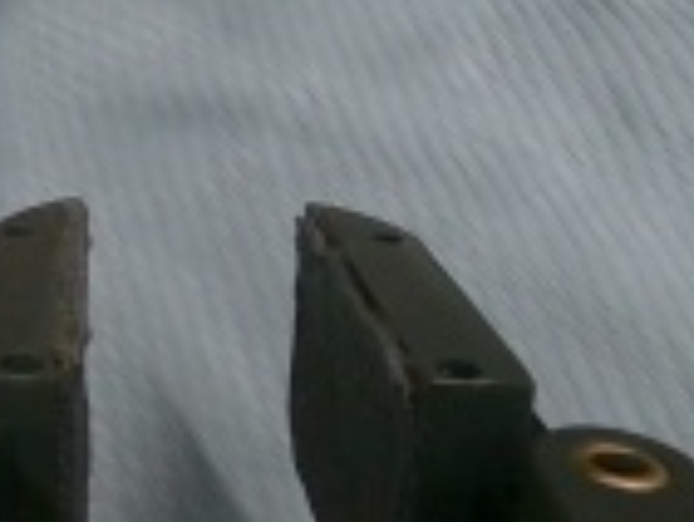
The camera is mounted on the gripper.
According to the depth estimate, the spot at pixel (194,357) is 0.135 m from the camera.
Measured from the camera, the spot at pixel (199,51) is 0.162 m away.
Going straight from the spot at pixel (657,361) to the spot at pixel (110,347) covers 0.068 m.
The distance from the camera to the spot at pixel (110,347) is 0.134 m.
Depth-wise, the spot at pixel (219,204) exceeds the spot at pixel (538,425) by 0.068 m.
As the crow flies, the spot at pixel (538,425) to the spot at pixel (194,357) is 0.064 m.
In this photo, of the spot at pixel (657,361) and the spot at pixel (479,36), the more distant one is the spot at pixel (479,36).
